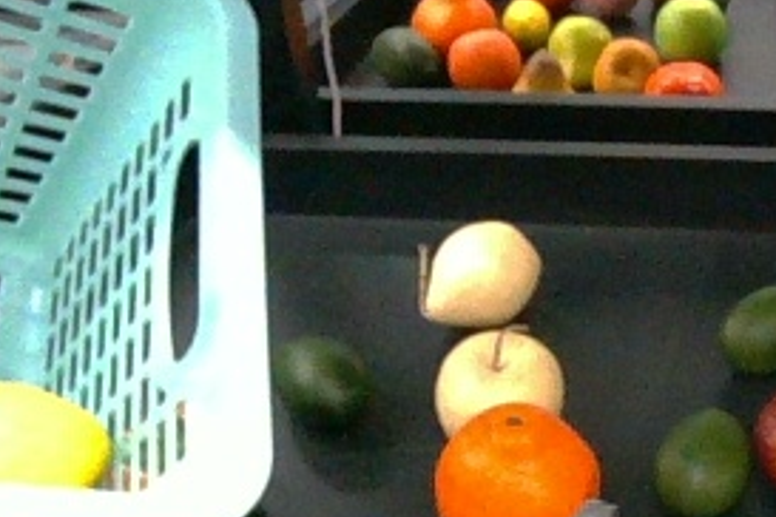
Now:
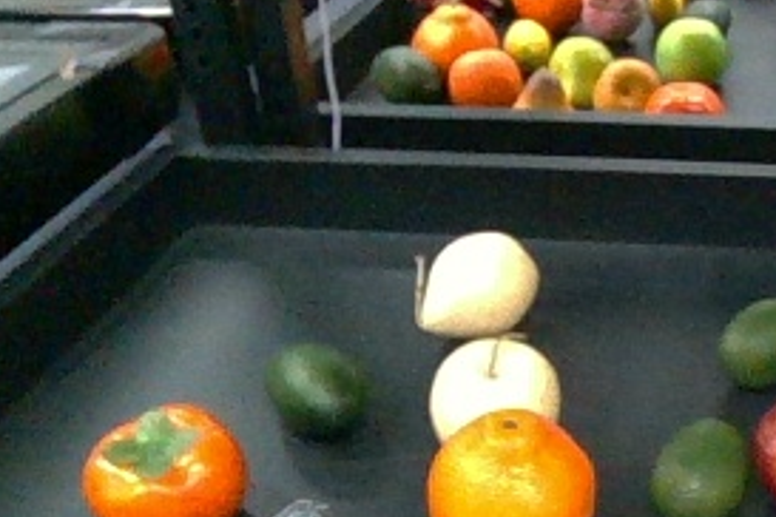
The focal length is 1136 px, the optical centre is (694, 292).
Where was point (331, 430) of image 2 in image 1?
[338, 423]
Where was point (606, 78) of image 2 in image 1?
[606, 57]
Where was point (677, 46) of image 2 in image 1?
[676, 24]
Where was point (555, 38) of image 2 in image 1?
[554, 16]
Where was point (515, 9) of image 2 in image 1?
out of view
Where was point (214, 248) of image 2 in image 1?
hidden
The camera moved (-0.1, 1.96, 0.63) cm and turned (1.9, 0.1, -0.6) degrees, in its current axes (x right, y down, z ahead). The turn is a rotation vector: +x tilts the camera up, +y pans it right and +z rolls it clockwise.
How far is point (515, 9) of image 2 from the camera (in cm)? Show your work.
Match in image 1: out of view, so can't triangulate
Depth by eye ≈ 181.5 cm
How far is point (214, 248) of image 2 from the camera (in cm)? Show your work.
Match in image 1: hidden, so can't triangulate
Depth by eye ≈ 104.4 cm
